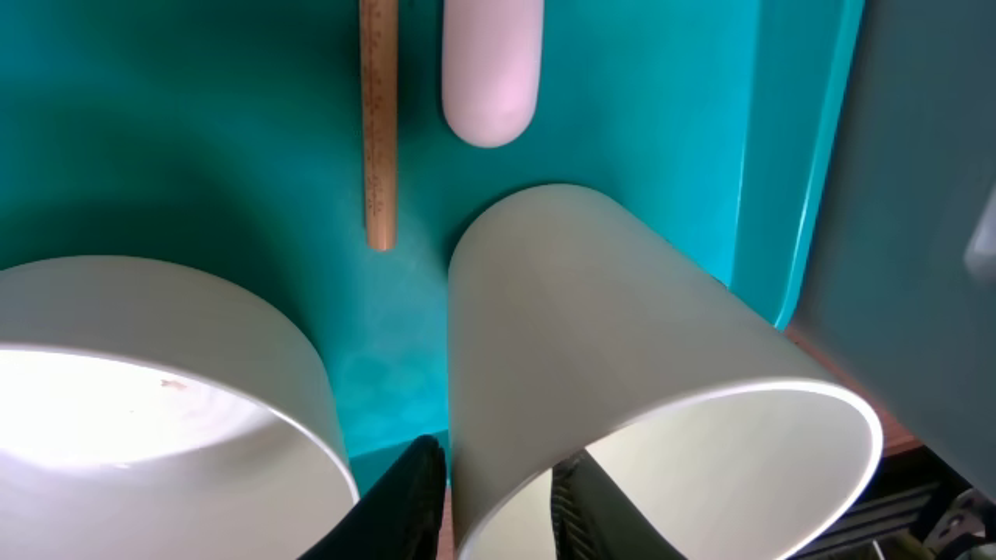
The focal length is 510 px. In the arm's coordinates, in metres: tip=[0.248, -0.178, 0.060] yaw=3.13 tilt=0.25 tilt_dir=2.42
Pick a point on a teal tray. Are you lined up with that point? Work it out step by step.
Teal tray: at (181, 148)
Where the gripper would land: (458, 286)
Gap right in the picture ≈ -0.060 m
Gap up in the picture ≈ 0.041 m
Picture right, in the arm's axes = (cos(yaw), sin(yaw)) = (cos(3.13), sin(3.13)) = (-1.000, 0.012)
Picture up, in the arm's axes = (-sin(yaw), cos(yaw)) = (-0.012, -1.000)
Move = gap right × picture right + gap up × picture up = -0.060 × (-1.000, 0.012) + 0.041 × (-0.012, -1.000) = (0.060, -0.042) m
Goal = tip + move = (0.248, -0.178) + (0.060, -0.042) = (0.308, -0.220) m
Length of the move = √(0.060² + (-0.042)²) = 0.073 m
Lined up (within 0.02 m)? 0.073 ≥ 0.02, so no
